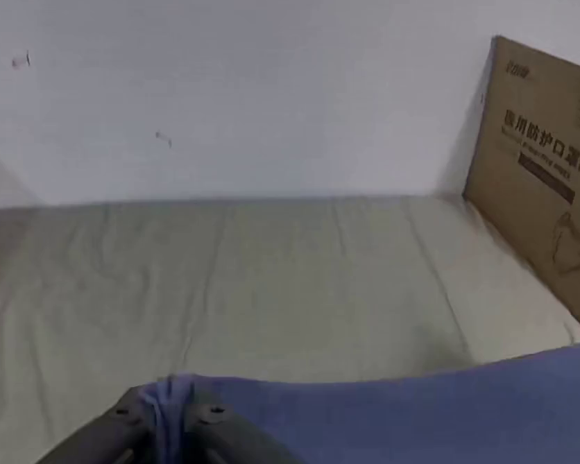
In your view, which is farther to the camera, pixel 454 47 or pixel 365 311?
pixel 454 47

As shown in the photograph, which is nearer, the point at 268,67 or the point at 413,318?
the point at 413,318

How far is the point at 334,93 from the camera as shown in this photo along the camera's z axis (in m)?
0.959

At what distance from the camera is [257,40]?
84.2 cm

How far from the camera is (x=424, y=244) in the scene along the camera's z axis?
0.940 meters

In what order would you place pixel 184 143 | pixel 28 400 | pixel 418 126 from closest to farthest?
pixel 28 400, pixel 184 143, pixel 418 126

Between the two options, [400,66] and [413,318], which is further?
[400,66]

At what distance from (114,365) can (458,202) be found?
104.4 cm

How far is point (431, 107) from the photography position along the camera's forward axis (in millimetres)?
1048

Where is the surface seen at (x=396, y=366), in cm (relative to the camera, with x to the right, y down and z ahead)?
(18.3, 21.4, 62.0)

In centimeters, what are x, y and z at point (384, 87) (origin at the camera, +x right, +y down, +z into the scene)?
(26.1, -36.4, 98.5)

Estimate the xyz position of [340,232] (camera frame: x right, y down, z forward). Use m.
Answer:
(0.122, 0.000, 0.941)

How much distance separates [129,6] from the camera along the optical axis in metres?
0.721

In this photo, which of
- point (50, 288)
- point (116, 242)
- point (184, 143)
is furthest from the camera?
point (184, 143)

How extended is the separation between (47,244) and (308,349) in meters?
0.602

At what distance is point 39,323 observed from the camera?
0.571 meters

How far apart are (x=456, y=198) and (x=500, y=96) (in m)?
0.336

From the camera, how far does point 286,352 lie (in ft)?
2.025

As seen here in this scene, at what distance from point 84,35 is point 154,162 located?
356mm

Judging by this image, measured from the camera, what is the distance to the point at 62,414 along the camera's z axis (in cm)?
44.4

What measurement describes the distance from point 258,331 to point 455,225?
0.665 m

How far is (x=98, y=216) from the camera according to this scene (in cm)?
88.1

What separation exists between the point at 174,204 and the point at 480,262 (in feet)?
2.534
